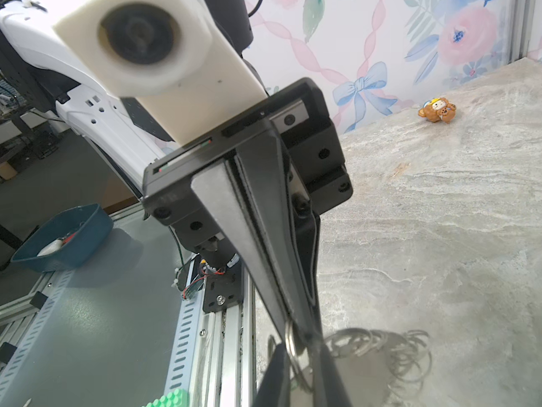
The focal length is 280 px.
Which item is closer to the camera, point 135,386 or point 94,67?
point 94,67

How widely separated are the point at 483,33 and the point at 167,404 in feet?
3.052

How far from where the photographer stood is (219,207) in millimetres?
126

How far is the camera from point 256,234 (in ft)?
0.388

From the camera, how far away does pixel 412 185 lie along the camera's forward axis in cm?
48.1

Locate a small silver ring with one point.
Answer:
[290, 341]

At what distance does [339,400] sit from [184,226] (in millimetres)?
118

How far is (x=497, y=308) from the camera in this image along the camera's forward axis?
0.298 meters

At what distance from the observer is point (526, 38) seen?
0.599 metres

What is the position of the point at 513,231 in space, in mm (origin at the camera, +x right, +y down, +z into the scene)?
(330, 35, 346)

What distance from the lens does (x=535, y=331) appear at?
269 millimetres

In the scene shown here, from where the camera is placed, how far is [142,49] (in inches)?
3.54

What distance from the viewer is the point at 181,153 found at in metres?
0.155

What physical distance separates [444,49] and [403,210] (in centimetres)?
45.9

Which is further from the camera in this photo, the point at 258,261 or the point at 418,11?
the point at 418,11

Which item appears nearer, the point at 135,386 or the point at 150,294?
the point at 135,386

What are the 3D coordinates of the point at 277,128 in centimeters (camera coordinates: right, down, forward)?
(0.4, -3.4, 13.9)

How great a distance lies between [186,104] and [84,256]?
77.4 centimetres
